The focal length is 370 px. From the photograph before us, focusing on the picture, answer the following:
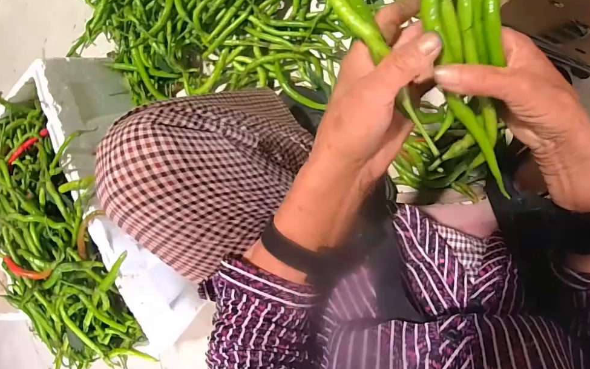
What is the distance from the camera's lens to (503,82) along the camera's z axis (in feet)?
0.68

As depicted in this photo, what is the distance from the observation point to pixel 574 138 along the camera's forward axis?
207mm

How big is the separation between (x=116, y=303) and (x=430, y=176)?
628 millimetres

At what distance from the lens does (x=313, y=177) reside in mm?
269

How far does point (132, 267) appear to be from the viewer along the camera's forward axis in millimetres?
607

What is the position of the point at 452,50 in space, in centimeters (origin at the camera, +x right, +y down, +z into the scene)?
(10.8, -9.7, 23.5)

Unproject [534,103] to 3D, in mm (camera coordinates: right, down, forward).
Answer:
(155, -57, 205)

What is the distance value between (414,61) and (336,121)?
0.217 ft

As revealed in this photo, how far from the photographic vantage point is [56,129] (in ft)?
1.79

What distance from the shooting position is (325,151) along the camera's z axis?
25.8cm

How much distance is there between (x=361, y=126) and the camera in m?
0.24

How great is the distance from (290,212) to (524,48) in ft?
0.70

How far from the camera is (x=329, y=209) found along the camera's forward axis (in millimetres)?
278

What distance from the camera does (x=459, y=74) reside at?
0.740ft

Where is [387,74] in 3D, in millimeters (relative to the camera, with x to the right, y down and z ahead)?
(57, -71, 225)

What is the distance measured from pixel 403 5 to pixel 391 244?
0.736 ft
